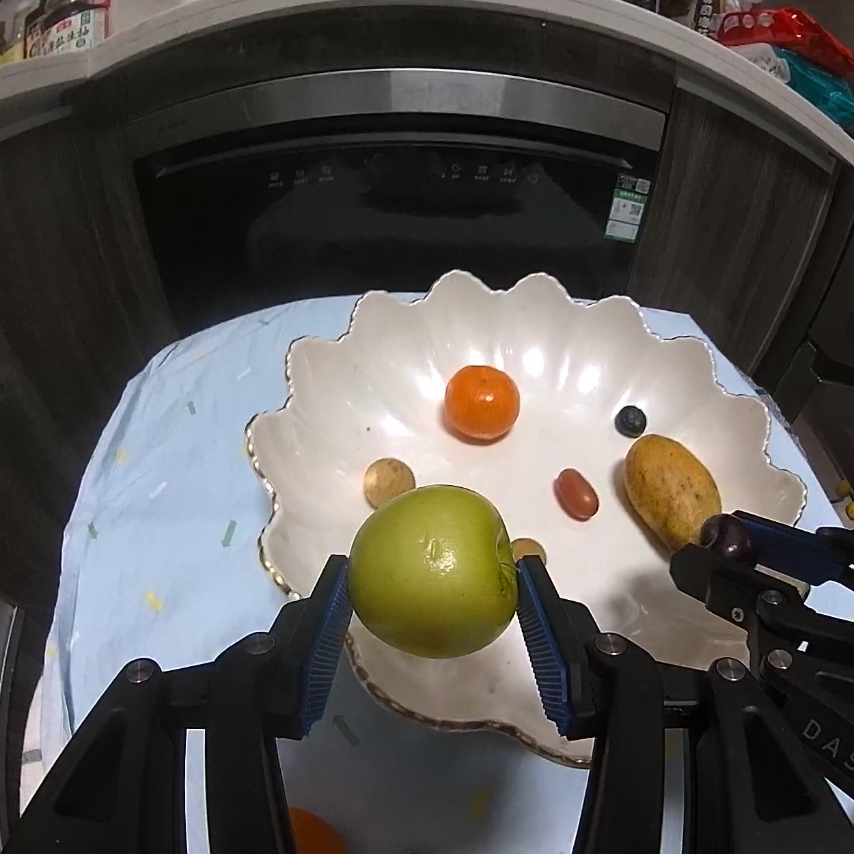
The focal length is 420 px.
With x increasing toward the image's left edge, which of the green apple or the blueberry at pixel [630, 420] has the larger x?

the green apple

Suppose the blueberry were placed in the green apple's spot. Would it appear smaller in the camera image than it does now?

no

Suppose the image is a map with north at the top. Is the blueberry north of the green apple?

yes

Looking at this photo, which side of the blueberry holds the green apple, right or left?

left

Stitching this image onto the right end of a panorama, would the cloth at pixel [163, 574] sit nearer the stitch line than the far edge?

yes

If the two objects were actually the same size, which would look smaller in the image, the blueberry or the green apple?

the blueberry

